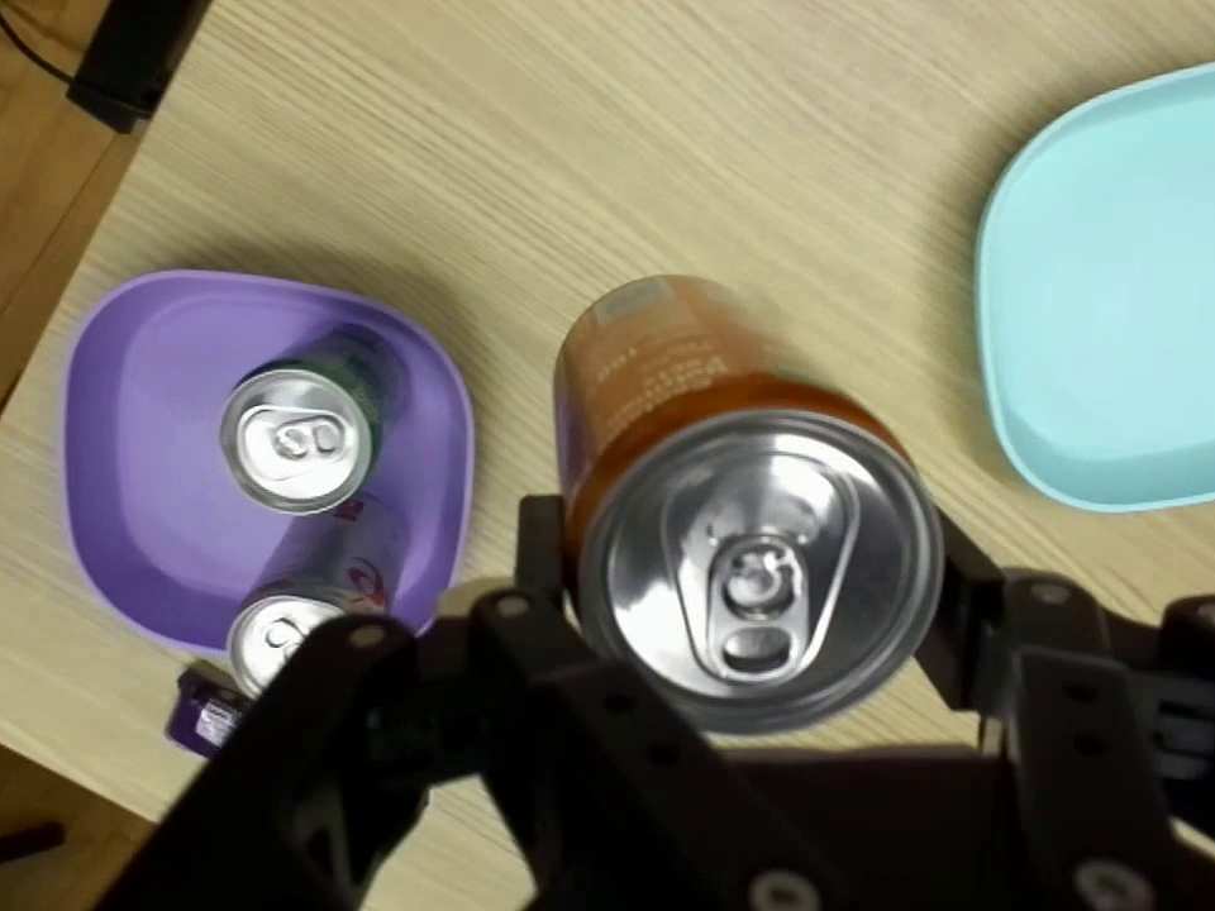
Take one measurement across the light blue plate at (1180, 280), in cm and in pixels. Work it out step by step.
Actual size ≈ 18.9 cm
Edges: (1165, 75), (1165, 508)
Apparent size = 508 − 75 = 433 px
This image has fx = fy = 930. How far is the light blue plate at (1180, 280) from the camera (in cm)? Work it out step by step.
Distance from the camera = focal length × actual size / apparent size = 930 × 18.9 / 433 = 40.6 cm
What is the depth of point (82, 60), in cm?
104.3
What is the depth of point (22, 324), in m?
1.177
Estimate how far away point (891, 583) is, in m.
0.138
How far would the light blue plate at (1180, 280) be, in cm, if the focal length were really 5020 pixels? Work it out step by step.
Distance from the camera = focal length × actual size / apparent size = 5020 × 18.9 / 433 = 219.1 cm
